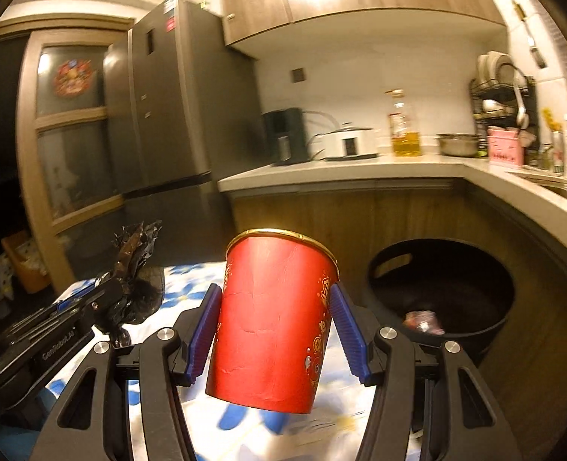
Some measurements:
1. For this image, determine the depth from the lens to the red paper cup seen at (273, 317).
3.6 inches
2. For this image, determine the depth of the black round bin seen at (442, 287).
12.7 inches
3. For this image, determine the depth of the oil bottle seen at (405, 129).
35.3 inches
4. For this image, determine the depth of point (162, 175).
36.2 inches
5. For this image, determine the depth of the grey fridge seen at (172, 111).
30.7 inches
